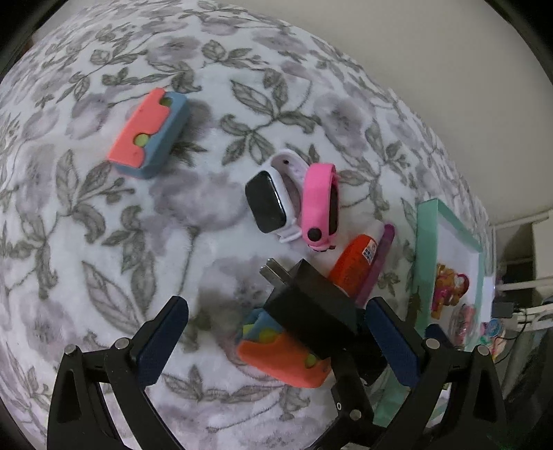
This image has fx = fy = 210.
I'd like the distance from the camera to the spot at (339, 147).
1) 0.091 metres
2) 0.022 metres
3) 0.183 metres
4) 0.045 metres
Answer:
3
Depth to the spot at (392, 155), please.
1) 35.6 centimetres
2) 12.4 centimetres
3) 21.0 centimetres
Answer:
3
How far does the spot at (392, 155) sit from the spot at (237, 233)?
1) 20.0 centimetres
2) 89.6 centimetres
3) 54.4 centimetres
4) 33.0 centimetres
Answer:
1
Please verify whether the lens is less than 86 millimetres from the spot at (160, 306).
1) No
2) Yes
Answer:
1
